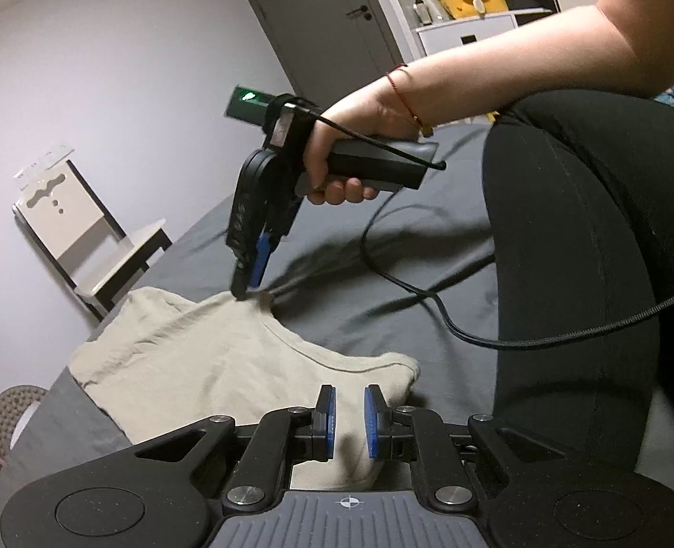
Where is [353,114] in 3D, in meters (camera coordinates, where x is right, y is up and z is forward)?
(0.012, 0.126, 0.264)

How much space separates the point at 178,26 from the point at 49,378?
2.020 m

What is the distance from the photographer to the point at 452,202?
426mm

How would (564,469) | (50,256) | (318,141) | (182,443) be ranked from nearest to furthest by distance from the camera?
(564,469), (182,443), (318,141), (50,256)

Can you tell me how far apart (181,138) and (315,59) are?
1072mm

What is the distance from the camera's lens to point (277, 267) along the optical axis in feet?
1.497

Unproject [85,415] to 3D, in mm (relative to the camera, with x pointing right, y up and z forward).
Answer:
(-360, -189, 388)

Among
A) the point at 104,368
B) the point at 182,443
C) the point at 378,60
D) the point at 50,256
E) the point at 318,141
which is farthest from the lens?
the point at 378,60

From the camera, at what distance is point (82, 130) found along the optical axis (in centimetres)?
130.6

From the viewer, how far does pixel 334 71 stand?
84.88 inches

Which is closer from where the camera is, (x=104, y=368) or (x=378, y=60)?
(x=104, y=368)

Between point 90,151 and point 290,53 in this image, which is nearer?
point 90,151

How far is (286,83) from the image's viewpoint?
234.3cm

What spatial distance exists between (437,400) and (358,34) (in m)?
2.312

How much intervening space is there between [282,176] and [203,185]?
1.811m

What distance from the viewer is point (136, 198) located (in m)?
1.581

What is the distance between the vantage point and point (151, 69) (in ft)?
5.095

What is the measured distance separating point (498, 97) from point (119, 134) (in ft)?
5.963

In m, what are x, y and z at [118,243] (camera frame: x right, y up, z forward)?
(-1.022, 0.167, 1.464)

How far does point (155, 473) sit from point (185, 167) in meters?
2.015

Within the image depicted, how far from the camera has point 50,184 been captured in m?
1.171

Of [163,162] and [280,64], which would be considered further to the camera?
[280,64]

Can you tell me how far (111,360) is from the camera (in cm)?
41.2
